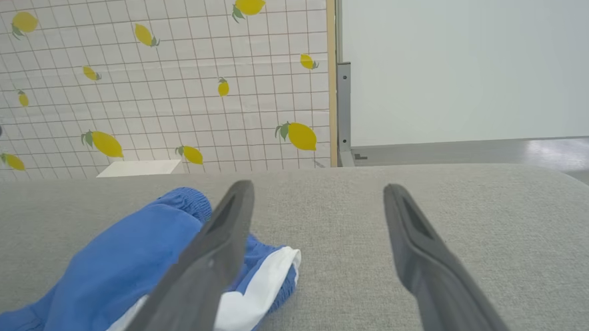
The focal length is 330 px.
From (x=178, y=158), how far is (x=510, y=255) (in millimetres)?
900

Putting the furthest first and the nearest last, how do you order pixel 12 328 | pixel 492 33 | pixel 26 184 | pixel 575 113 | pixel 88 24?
pixel 575 113 > pixel 492 33 > pixel 88 24 > pixel 26 184 > pixel 12 328

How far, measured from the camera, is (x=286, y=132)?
93.2 cm

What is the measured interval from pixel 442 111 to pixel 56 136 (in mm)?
1185

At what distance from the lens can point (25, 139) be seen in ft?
3.268

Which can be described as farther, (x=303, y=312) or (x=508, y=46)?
(x=508, y=46)

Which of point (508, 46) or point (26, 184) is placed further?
point (508, 46)

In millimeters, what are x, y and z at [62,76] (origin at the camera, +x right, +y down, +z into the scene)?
(-621, -241, 896)

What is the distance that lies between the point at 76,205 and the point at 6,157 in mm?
892

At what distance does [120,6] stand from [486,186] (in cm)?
87.7

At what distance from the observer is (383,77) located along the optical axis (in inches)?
39.32

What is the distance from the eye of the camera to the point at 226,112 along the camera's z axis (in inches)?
36.04

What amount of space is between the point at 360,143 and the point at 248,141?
392 millimetres

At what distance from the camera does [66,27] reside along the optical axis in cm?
83.3

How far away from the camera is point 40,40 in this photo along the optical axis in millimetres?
852

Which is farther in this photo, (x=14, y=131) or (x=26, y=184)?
(x=14, y=131)

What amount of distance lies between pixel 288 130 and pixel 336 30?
0.298 metres

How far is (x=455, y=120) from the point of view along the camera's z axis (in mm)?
1048

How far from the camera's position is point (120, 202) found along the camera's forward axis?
1.322ft

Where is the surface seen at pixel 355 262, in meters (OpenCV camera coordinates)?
(0.054, 0.084, 0.284)

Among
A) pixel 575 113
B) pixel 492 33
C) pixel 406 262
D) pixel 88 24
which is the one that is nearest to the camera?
pixel 406 262

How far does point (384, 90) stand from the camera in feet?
3.337

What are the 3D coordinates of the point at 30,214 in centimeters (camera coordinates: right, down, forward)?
(-31.0, 5.7, 39.4)
